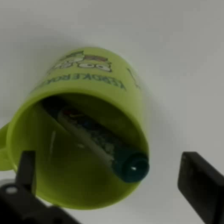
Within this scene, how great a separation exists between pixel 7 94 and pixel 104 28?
10.1cm

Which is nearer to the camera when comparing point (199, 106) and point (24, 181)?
point (24, 181)

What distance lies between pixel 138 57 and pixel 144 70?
0.039ft

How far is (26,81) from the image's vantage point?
0.263 metres

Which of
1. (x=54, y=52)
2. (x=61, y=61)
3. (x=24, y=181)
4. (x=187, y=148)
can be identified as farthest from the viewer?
(x=187, y=148)

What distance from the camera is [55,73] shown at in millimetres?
191

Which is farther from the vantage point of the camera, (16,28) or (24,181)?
(16,28)

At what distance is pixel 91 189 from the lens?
7.94 inches

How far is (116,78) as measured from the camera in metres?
0.186

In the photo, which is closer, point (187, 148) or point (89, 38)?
point (89, 38)

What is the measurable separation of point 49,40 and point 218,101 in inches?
5.52

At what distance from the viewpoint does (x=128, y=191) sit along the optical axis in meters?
0.180

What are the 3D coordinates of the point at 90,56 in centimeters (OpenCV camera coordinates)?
(-1.5, -3.8, 21.7)

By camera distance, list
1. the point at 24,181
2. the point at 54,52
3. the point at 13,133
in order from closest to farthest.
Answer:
the point at 24,181, the point at 13,133, the point at 54,52

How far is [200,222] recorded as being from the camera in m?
0.320

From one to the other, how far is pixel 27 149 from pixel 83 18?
0.361ft

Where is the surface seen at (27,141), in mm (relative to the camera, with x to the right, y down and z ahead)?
(-54, 19, 195)

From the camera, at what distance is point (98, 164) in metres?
0.220

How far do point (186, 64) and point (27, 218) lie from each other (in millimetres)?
193

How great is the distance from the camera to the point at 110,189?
195mm

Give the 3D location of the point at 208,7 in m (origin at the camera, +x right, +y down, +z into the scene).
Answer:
(0.064, -0.071, 0.236)

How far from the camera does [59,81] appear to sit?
17.0cm

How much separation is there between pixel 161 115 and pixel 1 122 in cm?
14.3
